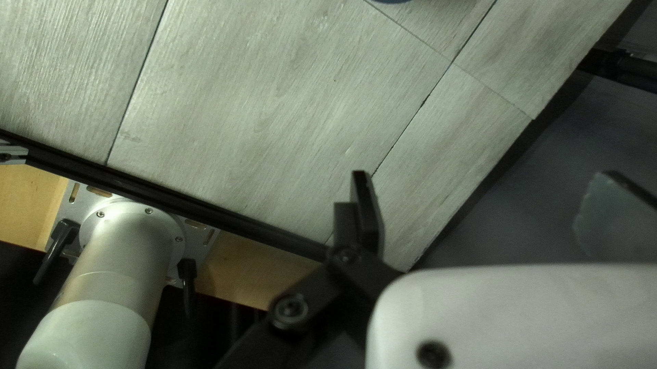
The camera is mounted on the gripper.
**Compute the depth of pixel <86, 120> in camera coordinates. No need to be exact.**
40 cm

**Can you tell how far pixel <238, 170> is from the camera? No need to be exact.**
47 cm

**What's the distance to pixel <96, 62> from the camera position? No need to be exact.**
38 cm

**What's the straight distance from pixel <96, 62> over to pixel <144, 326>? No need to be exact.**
27 cm

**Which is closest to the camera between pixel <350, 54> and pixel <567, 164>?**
Pixel <350, 54>

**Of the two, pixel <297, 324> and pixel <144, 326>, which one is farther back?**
Pixel <144, 326>

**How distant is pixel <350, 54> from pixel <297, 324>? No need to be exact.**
37 cm

